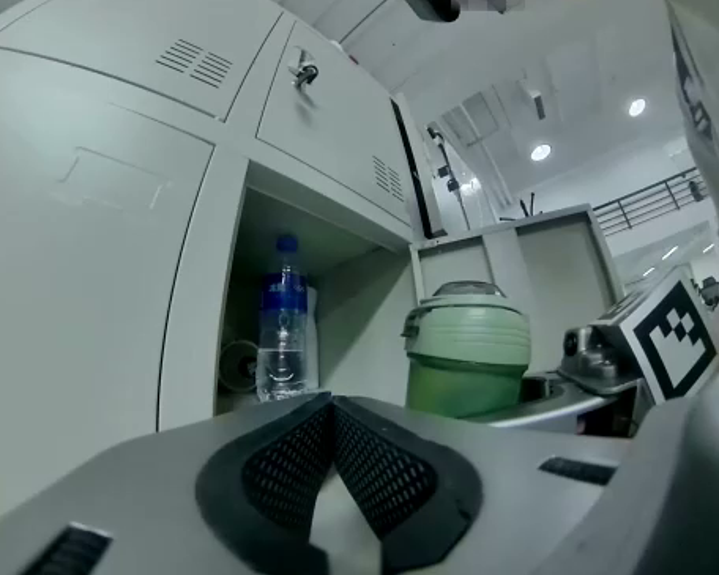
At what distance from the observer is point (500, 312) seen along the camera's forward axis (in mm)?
135

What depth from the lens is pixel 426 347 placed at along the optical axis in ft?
0.464

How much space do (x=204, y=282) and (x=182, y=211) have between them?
0.048 meters

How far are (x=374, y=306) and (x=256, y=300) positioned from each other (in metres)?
0.295

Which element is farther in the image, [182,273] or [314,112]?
[314,112]

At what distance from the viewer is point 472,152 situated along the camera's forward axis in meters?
4.548

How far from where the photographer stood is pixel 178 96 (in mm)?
124

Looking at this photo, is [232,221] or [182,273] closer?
[182,273]

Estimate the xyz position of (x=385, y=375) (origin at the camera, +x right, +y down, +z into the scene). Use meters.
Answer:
(0.040, 0.132, 0.347)

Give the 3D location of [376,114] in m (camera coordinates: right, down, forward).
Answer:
(0.037, -0.325, 0.385)

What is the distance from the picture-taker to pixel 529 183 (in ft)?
14.789

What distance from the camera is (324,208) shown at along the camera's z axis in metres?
0.235

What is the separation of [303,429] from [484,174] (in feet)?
20.918

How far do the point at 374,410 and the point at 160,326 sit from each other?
116 millimetres

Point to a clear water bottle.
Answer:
[283,330]

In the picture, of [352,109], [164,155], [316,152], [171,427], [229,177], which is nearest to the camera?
[171,427]

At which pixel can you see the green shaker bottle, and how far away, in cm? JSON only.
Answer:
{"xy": [464, 356], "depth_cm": 12.7}

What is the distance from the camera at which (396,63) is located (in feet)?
3.778

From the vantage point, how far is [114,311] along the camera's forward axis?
84 mm
